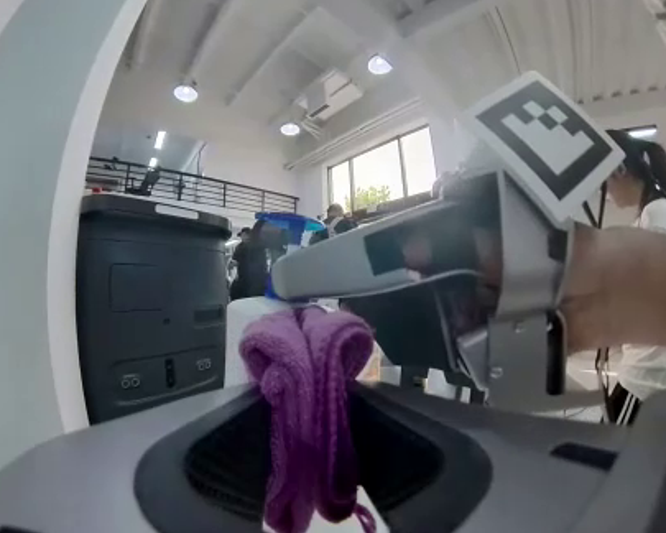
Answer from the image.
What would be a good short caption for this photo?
Gripper holding a folded cloth
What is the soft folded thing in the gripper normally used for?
It is normally used for wiping and drying surfaces.
How much farther from the viewer is the point at [196, 300] than the soft cloth at [306, 410] (centimeters)? Digits only.
59.5
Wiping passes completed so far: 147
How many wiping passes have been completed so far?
So far, 147 wiping passes have been completed.
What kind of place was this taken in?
A large indoor workspace
